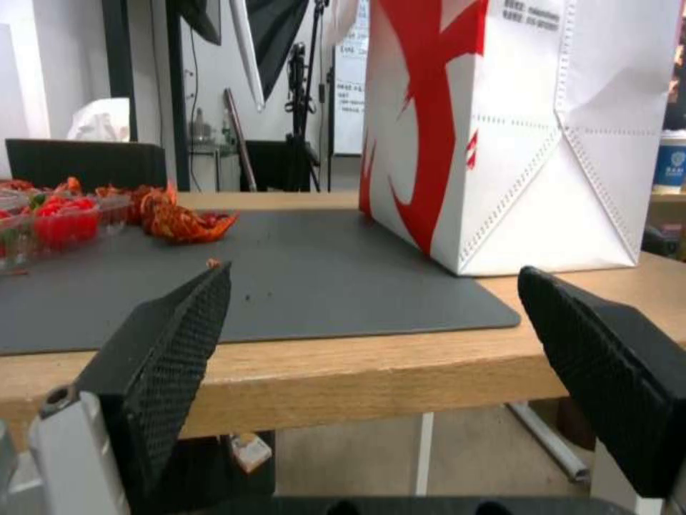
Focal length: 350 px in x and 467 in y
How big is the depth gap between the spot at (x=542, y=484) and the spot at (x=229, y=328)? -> 1048 millimetres
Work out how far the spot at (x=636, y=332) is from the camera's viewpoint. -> 82 millimetres
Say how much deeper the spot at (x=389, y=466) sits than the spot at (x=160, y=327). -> 1165 millimetres
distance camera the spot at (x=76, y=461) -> 61 millimetres
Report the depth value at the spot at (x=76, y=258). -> 310 millimetres
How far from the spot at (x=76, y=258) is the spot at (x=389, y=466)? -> 1169 millimetres
